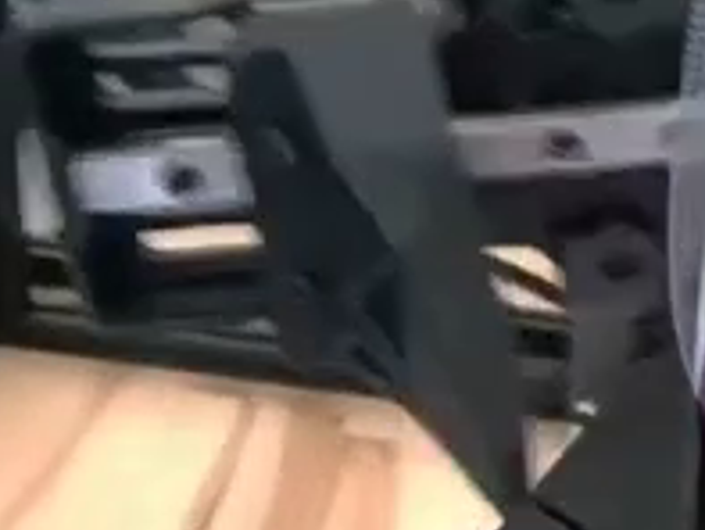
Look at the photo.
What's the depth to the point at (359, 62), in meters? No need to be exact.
0.16m
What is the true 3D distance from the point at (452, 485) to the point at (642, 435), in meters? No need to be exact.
0.49m
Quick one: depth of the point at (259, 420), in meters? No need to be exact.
0.60m
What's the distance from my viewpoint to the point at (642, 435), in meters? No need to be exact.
0.08m
